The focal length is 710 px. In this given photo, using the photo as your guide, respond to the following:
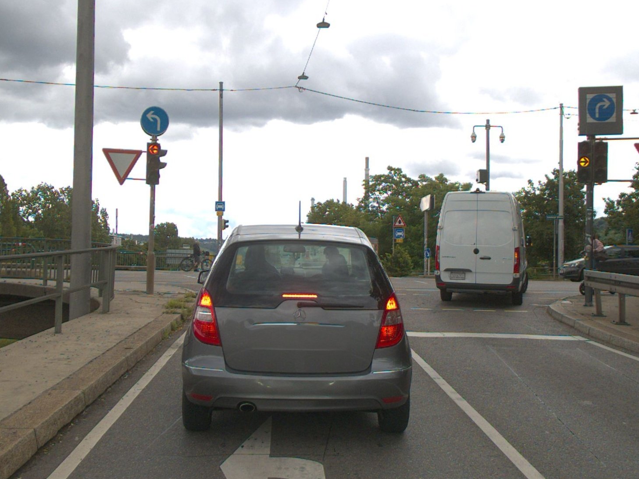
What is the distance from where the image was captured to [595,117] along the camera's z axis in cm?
1548

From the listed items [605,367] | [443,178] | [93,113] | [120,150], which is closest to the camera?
[605,367]

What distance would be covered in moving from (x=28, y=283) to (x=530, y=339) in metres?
11.6

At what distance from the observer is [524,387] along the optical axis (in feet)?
24.0

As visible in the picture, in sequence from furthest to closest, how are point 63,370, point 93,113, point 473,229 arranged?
point 473,229 > point 93,113 > point 63,370

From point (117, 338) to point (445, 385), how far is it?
403 centimetres

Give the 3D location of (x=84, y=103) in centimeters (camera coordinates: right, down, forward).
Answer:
(-382, -210, 1139)

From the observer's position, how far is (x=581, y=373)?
26.8 ft

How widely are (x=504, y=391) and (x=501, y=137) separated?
24.0m

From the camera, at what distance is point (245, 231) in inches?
217

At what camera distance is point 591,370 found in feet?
27.2

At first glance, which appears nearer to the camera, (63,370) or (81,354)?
(63,370)

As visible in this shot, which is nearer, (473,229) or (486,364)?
(486,364)

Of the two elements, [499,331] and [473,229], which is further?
[473,229]

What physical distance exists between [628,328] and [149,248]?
30310 millimetres

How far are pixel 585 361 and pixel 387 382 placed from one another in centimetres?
491

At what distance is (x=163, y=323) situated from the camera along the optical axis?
10429 mm

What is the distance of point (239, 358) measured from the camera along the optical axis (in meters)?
5.06

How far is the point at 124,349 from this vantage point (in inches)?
315

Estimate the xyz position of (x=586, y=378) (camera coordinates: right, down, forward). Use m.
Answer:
(2.92, 1.45, 7.83)

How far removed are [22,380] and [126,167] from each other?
9255mm

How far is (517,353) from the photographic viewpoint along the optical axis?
9.41 metres

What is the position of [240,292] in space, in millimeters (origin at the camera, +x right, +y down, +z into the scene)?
(-584, 380, 5263)
